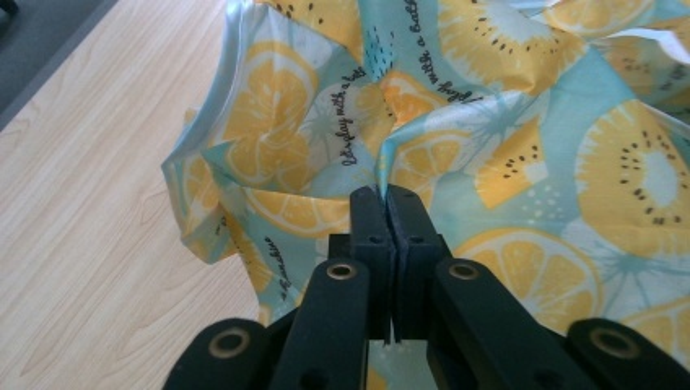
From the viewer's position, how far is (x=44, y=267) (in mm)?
267

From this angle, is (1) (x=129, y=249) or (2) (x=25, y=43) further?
(2) (x=25, y=43)

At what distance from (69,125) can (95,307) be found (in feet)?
0.543

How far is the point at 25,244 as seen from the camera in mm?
276

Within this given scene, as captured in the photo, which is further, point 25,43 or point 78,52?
point 25,43

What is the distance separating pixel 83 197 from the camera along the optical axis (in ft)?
0.920

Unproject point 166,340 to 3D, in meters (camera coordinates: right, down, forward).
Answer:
(-0.118, 0.096, 0.232)

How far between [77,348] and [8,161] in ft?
0.606

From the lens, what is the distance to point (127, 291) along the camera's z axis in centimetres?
24.8

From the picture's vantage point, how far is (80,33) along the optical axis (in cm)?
121.0

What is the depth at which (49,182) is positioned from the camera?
29.1cm

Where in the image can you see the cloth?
(489, 163)

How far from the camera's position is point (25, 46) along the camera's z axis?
1.233 m

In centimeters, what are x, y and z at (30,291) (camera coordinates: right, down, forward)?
(-23.6, 7.2, 26.2)

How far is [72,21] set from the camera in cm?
123.4

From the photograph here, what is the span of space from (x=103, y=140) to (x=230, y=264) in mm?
165

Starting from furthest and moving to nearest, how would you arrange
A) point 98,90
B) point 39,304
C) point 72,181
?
point 98,90
point 72,181
point 39,304

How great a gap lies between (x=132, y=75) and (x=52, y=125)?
0.272ft
